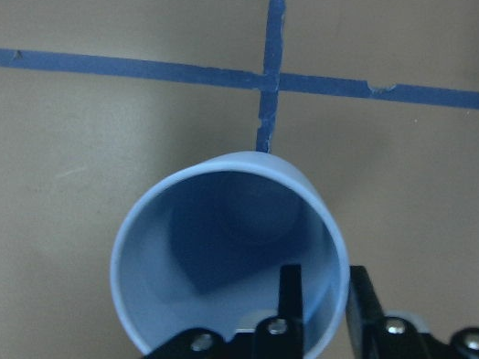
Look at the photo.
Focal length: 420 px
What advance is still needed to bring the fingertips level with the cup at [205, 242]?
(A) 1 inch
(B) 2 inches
(B) 2 inches
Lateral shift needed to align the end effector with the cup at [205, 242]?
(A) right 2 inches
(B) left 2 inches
(B) left 2 inches
